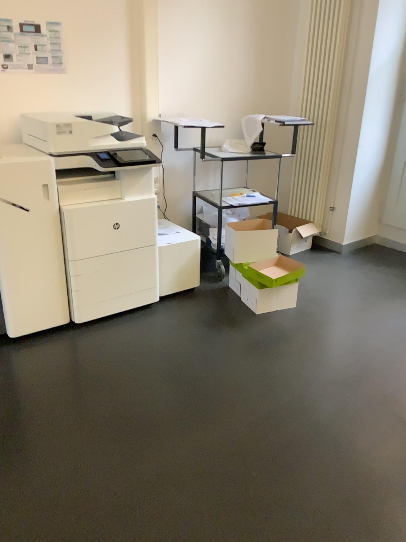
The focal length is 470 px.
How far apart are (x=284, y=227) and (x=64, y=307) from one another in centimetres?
219

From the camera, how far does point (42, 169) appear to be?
244 cm

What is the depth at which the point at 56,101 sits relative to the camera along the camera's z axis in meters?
3.06

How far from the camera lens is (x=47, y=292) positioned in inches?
105

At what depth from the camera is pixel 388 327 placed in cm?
293

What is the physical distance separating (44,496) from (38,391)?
2.10 feet

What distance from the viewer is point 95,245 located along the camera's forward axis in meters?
2.72

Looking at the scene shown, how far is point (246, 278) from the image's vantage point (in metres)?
3.11

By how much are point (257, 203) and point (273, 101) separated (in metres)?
1.25

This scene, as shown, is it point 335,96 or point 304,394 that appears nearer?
point 304,394

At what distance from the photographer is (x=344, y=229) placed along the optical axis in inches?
160

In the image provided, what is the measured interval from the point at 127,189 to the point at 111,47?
1.10 m

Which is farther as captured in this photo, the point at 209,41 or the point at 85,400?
the point at 209,41

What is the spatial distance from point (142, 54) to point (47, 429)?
2.51 metres

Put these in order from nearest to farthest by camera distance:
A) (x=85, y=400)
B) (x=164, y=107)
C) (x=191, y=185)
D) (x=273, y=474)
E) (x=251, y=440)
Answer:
(x=273, y=474) < (x=251, y=440) < (x=85, y=400) < (x=164, y=107) < (x=191, y=185)

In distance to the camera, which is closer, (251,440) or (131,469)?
(131,469)

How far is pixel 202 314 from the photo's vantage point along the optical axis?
3089 mm

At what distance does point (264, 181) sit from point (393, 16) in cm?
170

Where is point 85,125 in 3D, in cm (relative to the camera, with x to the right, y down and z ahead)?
(-69, -85, 275)

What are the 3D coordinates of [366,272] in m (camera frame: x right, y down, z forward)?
(1.31, 0.01, 3.77)

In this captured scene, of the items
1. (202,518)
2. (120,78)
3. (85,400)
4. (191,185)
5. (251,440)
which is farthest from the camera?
(191,185)

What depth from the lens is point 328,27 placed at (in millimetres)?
3630

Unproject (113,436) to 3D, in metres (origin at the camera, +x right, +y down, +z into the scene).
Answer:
(-0.38, 0.71, 2.03)
